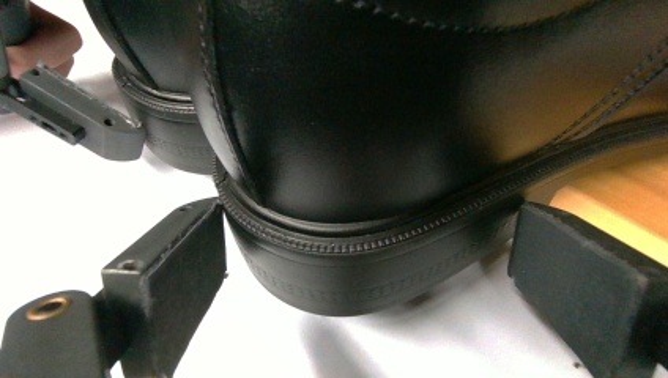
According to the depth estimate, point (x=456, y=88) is 6 centimetres from the camera.
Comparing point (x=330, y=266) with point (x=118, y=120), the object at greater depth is point (x=118, y=120).
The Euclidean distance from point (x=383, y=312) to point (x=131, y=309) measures 9 centimetres.
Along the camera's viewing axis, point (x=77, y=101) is 15 centimetres out.
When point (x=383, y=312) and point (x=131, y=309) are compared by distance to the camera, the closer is point (x=131, y=309).
